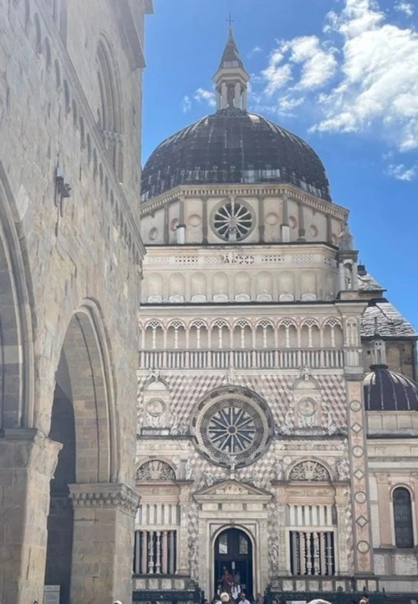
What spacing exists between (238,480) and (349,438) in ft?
14.6

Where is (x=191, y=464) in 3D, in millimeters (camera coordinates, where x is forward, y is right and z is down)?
(32844, -682, 6154)

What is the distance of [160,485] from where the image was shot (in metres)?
32.5

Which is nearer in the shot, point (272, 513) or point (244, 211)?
point (272, 513)

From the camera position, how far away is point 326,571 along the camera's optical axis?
31.2 metres

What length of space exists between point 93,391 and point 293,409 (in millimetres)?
18520

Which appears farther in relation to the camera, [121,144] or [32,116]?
[121,144]

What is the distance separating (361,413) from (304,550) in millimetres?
5535

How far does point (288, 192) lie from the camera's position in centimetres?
3834

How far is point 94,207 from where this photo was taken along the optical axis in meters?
14.6

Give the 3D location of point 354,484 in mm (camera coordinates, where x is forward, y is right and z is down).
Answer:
(32156, 5419, 6801)

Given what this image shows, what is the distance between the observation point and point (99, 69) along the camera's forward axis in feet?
54.9

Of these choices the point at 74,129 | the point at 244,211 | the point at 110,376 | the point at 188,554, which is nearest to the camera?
the point at 74,129

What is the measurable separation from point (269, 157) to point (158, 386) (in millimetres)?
12443

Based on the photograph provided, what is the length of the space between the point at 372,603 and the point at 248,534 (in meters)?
5.01

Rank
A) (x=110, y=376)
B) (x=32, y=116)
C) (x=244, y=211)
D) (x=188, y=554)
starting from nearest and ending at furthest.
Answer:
(x=32, y=116)
(x=110, y=376)
(x=188, y=554)
(x=244, y=211)

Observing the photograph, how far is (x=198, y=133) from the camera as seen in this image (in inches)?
1626

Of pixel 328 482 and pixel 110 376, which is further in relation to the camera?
pixel 328 482

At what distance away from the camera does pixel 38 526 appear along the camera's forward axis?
11.1 meters

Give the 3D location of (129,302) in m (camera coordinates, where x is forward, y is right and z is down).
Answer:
(17.64, -1.63, 0.02)

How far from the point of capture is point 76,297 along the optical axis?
526 inches

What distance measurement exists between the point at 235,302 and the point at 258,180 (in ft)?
22.6

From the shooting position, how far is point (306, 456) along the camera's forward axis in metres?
32.6
